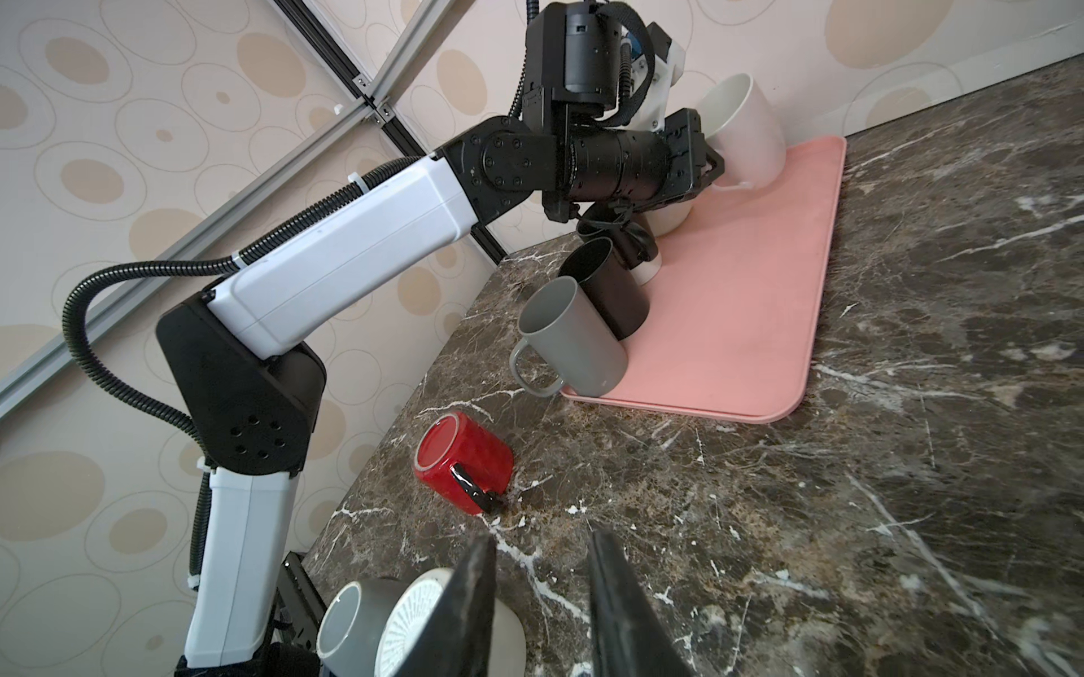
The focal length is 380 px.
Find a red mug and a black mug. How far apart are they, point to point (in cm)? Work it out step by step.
Red mug: at (460, 457), depth ≈ 40.7 cm
Black mug: at (604, 290), depth ≈ 43.3 cm
Difference in the image plane ≈ 23.3 cm
Depth difference = 43.3 − 40.7 = 2.6 cm
Total distance = √(difference in the image plane² + depth difference²) = √(23.3² + 2.6²) = 23.4 cm
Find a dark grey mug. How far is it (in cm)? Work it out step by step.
Pixel: (566, 332)
Edge pixels: (526, 303), (592, 396)
Size in pixels = √((592 − 526)² + (396 − 303)²) = 114 px
True size ≈ 12.5 cm
Distance = focal length × true size ÷ size in pixels = 380 × 12.5 ÷ 114 = 41.7 cm
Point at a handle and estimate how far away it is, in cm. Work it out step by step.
Pixel: (487, 499)
Edge pixels: (452, 465), (497, 510)
Size in pixels = √((497 − 452)² + (510 − 465)²) = 64 px
True size ≈ 6.7 cm
Distance = focal length × true size ÷ size in pixels = 380 × 6.7 ÷ 64 = 39.8 cm
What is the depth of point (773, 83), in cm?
49.1
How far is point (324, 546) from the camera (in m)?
0.618
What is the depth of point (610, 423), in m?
0.406
